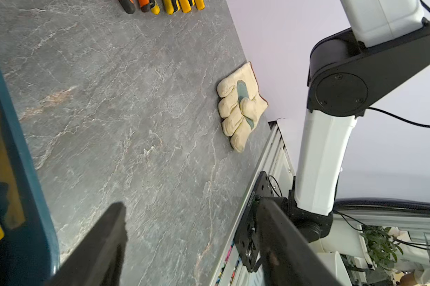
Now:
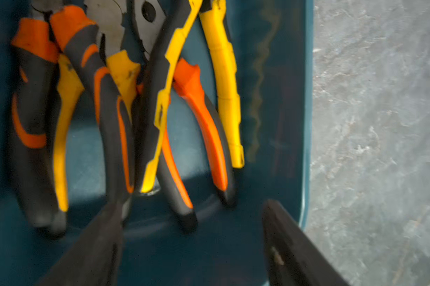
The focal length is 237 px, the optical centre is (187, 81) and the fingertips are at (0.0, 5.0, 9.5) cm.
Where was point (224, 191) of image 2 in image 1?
out of view
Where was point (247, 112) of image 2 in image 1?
out of view
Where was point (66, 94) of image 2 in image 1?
out of view
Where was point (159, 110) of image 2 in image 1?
out of view
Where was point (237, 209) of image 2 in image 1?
[9, 285]
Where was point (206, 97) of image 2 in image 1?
out of view
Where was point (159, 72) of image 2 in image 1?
out of view
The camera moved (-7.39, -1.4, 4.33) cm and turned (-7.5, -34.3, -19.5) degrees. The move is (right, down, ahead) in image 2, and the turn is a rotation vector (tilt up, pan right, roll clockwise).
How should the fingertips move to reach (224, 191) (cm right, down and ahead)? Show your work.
Same point in image 1: out of view, so can't triangulate
Depth ≈ 16.9 cm
Right of the camera ≈ 2.6 cm
Down from the camera ≈ 7.4 cm
Offset = (right, down, depth) − fingertips = (2.6, 7.4, 16.9) − (0.0, 5.0, 9.5) = (2.6, 2.4, 7.4) cm
Between the fingers? no
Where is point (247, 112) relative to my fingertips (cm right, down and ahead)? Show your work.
Same point in image 1: out of view, so can't triangulate
Depth ≈ 17.4 cm
Right of the camera = (x − centre x) × depth ÷ focal length = (247 − 187) × 17.4 ÷ 237 = 4.4 cm
Down from the camera = (y − centre y) × depth ÷ focal length = (112 − 81) × 17.4 ÷ 237 = 2.3 cm
Offset = (right, down, depth) − fingertips = (4.4, 2.3, 17.4) − (0.0, 5.0, 9.5) = (4.4, -2.7, 7.9) cm
Between the fingers? no
